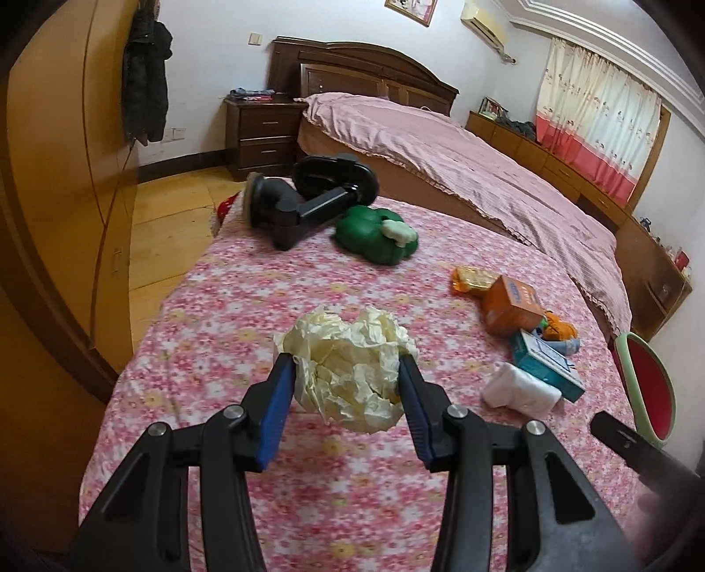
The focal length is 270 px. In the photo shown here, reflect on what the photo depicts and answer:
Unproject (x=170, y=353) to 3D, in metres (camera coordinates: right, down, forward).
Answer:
(-0.126, 0.044, 0.157)

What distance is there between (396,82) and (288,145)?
4.060 feet

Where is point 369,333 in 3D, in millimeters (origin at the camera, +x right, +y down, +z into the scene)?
(8, 17, 109)

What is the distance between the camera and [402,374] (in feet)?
0.325

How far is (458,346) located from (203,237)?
118.4 centimetres

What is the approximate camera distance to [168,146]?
50.99 inches

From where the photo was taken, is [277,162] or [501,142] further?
[501,142]

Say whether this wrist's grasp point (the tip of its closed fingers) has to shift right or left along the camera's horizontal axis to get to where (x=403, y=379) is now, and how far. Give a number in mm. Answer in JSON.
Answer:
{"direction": "right", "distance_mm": 21}

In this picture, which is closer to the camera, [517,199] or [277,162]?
[517,199]

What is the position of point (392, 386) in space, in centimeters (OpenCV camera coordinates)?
(1.7, 3.8, 10.1)

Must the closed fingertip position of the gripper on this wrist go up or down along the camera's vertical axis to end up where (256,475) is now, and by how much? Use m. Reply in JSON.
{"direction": "down", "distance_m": 0.070}

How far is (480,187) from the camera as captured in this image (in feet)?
2.847

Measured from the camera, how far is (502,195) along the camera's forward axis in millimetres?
836

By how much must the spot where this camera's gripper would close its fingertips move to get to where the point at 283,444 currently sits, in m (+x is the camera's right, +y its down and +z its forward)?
(-0.038, 0.056, 0.008)

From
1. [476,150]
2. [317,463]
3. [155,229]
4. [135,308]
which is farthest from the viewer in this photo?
[476,150]

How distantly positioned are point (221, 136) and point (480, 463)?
2.027m

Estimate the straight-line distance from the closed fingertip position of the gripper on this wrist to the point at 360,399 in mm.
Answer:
34

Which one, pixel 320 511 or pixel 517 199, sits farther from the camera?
pixel 517 199

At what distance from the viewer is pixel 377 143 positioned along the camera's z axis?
108.5cm

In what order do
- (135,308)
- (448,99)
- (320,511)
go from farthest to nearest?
(448,99) > (135,308) > (320,511)

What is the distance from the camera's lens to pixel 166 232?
1.054 m

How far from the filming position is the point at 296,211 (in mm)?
241

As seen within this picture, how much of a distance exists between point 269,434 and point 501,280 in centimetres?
24.6

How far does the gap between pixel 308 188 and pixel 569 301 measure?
16.80 inches

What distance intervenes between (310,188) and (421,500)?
339 millimetres

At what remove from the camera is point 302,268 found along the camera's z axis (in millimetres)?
249

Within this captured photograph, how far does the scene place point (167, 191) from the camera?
1.297 meters
